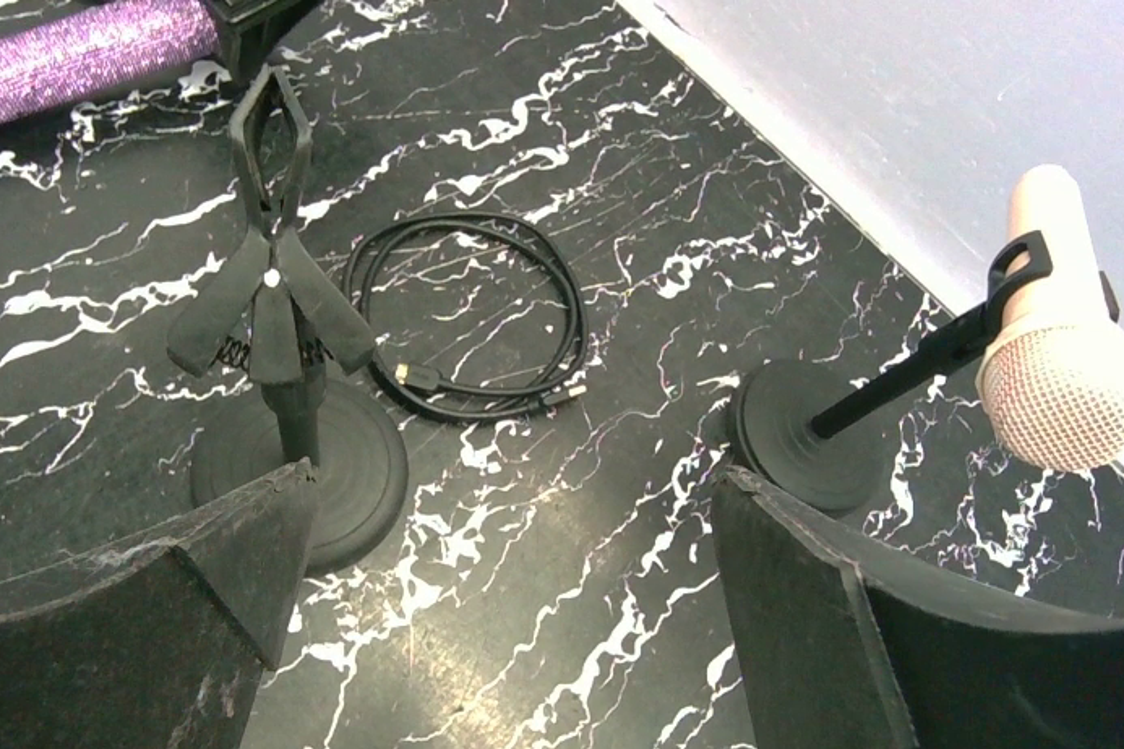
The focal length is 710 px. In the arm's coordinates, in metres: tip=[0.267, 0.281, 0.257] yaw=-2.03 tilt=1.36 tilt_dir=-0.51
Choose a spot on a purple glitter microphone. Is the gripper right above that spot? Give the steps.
Purple glitter microphone: at (51, 65)
Spot straight below the gripper: (411, 643)
Error right in the image ~ -0.231 m
Error up in the image ~ 0.301 m
Image right, in the arm's axes = (cos(yaw), sin(yaw)) = (cos(-2.03), sin(-2.03)) = (-0.443, -0.896)
Image up, in the arm's axes = (-sin(yaw), cos(yaw)) = (0.896, -0.443)
Move = error right * image right + error up * image up = -0.231 * (-0.443, -0.896) + 0.301 * (0.896, -0.443) = (0.372, 0.074) m
Goal = tip + move = (0.267, 0.281) + (0.372, 0.074) = (0.639, 0.355) m
Length of the move = sqrt(0.372**2 + 0.074**2) = 0.379 m
Lined up (within 0.02 m)? 0.379 >= 0.02, so no
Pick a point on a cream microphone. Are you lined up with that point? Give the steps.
Cream microphone: at (1063, 381)
Spot straight below the gripper: (411, 643)
Error right in the image ~ 0.183 m
Error up in the image ~ 0.052 m
Image right, in the arm's axes = (cos(yaw), sin(yaw)) = (cos(-2.03), sin(-2.03)) = (-0.443, -0.896)
Image up, in the arm's axes = (-sin(yaw), cos(yaw)) = (0.896, -0.443)
Move = error right * image right + error up * image up = 0.183 * (-0.443, -0.896) + 0.052 * (0.896, -0.443) = (-0.034, -0.187) m
Goal = tip + move = (0.267, 0.281) + (-0.034, -0.187) = (0.233, 0.094) m
Length of the move = sqrt((-0.034)**2 + (-0.187)**2) = 0.190 m
Lined up (within 0.02 m)? 0.190 >= 0.02, so no
